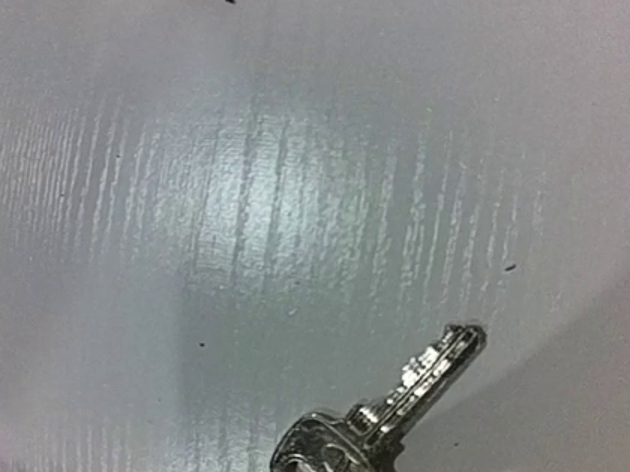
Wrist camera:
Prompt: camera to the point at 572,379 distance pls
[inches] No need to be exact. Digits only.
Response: 3

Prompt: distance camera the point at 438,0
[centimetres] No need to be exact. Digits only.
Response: 9

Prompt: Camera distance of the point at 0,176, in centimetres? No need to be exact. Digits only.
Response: 14

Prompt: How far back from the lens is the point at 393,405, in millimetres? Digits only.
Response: 94

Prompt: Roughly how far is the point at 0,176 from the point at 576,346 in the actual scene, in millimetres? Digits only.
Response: 162

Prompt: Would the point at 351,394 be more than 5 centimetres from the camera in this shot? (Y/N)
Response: Y.

